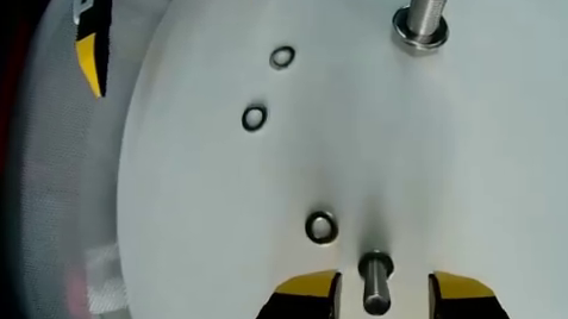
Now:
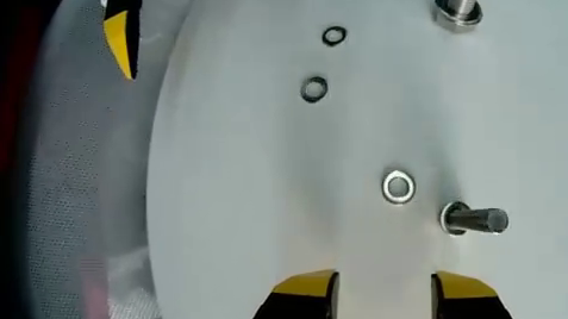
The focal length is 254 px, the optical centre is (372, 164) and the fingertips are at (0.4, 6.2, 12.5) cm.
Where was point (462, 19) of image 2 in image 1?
[423, 42]
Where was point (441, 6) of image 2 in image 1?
[399, 26]
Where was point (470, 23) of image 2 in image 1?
[432, 46]
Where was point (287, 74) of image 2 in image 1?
[235, 98]
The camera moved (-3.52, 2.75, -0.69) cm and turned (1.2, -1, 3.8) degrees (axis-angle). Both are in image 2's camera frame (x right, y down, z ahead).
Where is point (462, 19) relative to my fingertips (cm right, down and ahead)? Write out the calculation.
Same point in image 1: (423, 42)
Lens distortion: too large to triangulate
Depth by eye ≈ 15.0 cm
Right of the camera ≈ 6.4 cm
Down from the camera ≈ -10.3 cm
From the fingertips = (right, down, depth) - fingertips = (6.4, -10.3, 15.0) - (0.4, 6.2, 12.5) = (6.0, -16.5, 2.5) cm
Would closing now pinch that exact spot? no
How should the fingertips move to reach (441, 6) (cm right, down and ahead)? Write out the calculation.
Same point in image 1: (399, 26)
Lens distortion: too large to triangulate
Depth by eye ≈ 15.1 cm
Right of the camera ≈ 4.9 cm
Down from the camera ≈ -11.3 cm
From the fingertips = (right, down, depth) - fingertips = (4.9, -11.3, 15.1) - (0.4, 6.2, 12.5) = (4.5, -17.5, 2.6) cm
Would closing now pinch that exact spot? no
